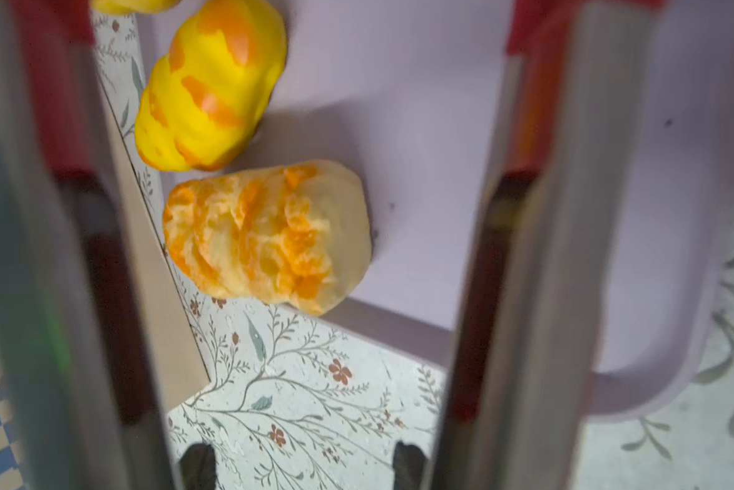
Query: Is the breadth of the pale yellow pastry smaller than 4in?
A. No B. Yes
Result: B
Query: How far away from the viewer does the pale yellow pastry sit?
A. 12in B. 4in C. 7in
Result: C
